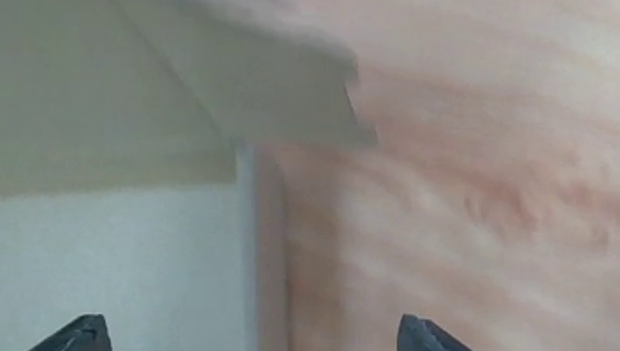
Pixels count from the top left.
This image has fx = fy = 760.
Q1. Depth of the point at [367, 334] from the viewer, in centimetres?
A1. About 25.8 centimetres.

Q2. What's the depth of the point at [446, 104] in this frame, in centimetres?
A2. The depth is 26.4 centimetres.

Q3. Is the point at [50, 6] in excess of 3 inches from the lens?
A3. yes

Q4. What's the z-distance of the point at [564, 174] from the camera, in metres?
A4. About 0.254 metres.

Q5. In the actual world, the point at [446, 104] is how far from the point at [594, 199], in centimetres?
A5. 5.7 centimetres or so.

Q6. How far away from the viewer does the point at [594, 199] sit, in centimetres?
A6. It's roughly 25.1 centimetres from the lens.

